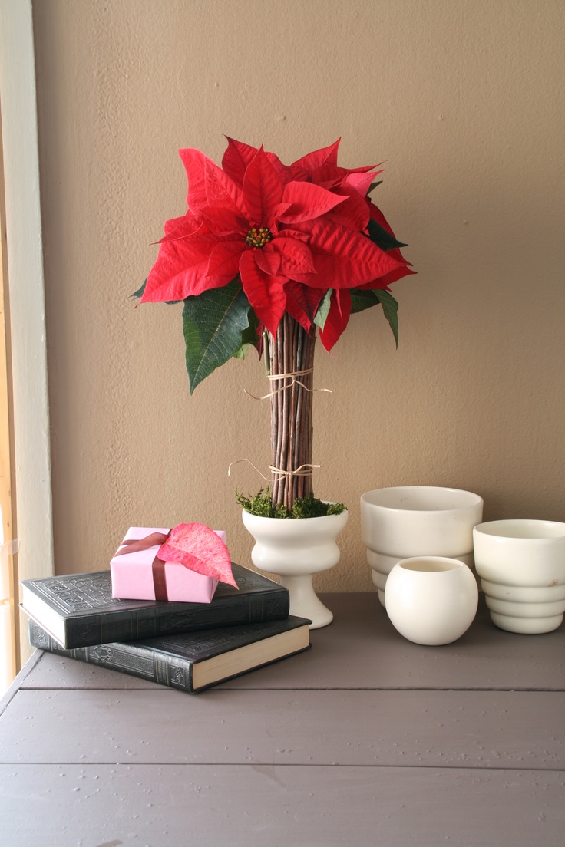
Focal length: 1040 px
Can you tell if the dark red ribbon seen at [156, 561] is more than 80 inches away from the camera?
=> Nope.
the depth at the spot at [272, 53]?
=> About 44.3 inches.
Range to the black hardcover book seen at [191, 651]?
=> Around 34.9 inches.
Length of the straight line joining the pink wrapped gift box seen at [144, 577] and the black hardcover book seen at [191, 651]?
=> I get 3.4 inches.
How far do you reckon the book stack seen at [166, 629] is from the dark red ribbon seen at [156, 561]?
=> It's about 2.4 inches.
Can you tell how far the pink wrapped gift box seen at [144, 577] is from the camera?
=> The pink wrapped gift box seen at [144, 577] sits about 36.7 inches away.
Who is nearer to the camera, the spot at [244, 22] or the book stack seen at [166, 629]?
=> It looks like the book stack seen at [166, 629] is nearer.
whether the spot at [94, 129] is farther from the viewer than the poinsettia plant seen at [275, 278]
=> Yep.
